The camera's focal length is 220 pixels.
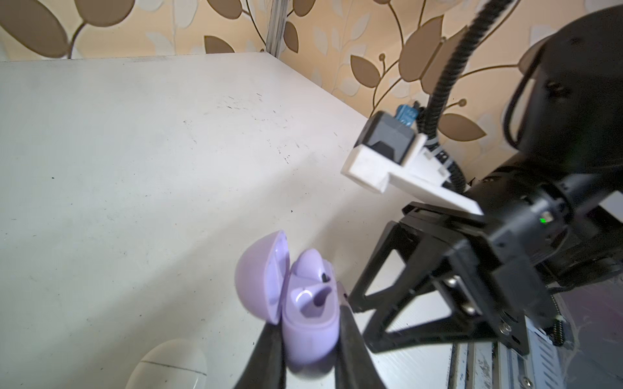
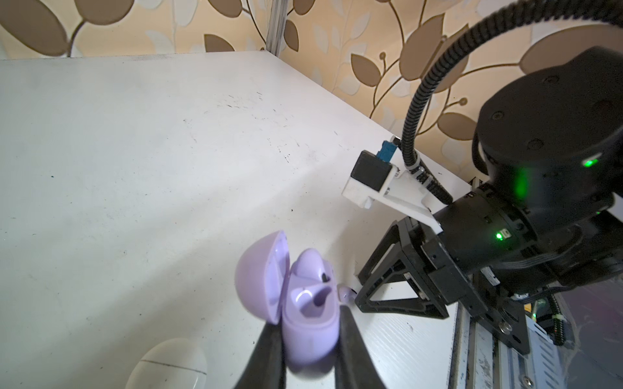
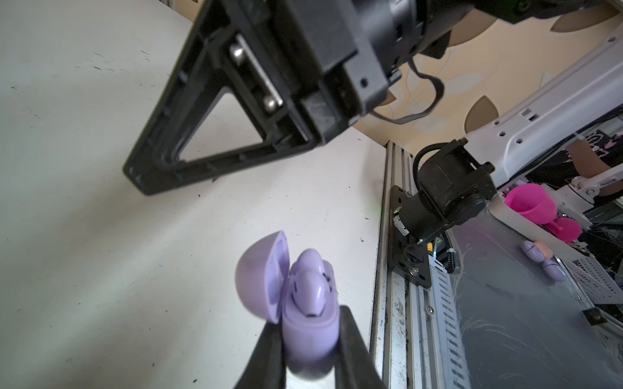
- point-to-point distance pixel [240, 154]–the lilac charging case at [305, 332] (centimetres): 7.0
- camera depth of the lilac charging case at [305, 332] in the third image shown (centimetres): 7.0
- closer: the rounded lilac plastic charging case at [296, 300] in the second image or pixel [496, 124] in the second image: rounded lilac plastic charging case at [296, 300] in the second image
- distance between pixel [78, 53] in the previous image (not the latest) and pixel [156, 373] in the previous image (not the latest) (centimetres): 54.1
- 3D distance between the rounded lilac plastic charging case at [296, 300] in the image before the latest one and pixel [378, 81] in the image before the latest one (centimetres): 66.5
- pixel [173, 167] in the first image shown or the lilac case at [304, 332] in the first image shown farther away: pixel [173, 167] in the first image shown
